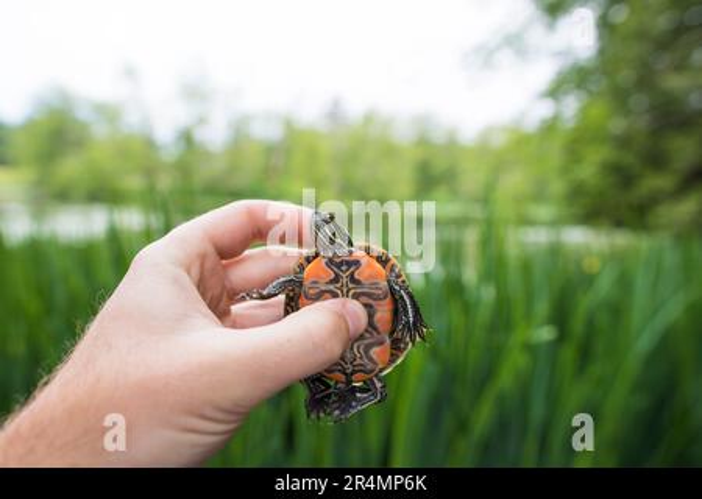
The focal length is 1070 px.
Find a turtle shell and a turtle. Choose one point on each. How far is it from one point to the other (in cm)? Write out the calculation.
Turtle shell: pixel (375, 301), depth: about 46.7 cm
Turtle: pixel (378, 303), depth: about 46.6 cm
Gap across the image: about 0.1 cm
Depth gap = 46.7 - 46.6 = 0.1 cm
Distance = sqrt(gap across the image^2 + depth gap^2) = sqrt(0.1^2 + 0.1^2) = 0.1 cm
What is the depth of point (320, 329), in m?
0.448
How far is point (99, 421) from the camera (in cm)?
42.3
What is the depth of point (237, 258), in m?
0.546
